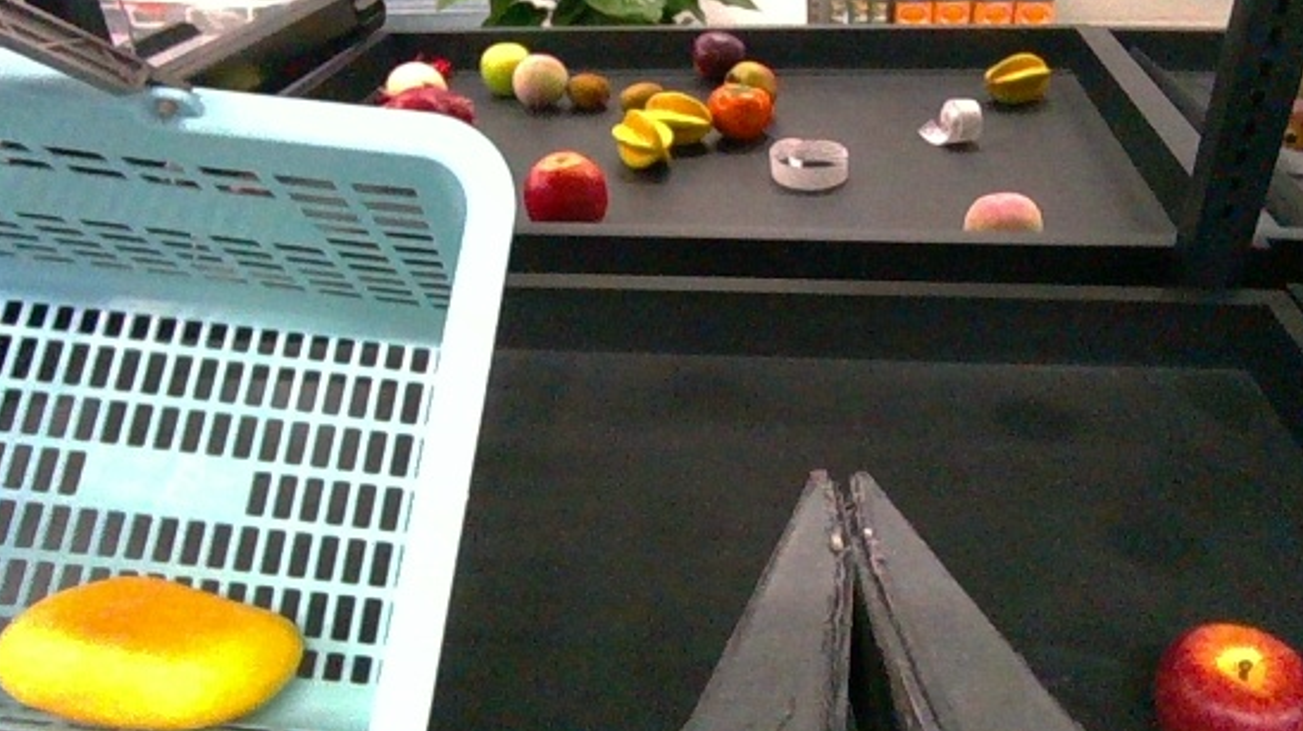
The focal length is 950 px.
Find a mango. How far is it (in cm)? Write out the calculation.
Location: (146, 653)
Edge pixels: (141, 729), (154, 577)
Size in the image = sqrt((154 - 141)**2 + (729 - 577)**2) = 153 px
Real size ~ 6.6 cm
Depth = focal length * real size / size in the image = 950 * 6.6 / 153 = 41.0 cm
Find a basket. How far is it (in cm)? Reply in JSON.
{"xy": [332, 146], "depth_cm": 34.2}
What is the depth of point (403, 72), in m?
1.338
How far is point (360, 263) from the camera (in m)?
0.442
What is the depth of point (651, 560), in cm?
65.1
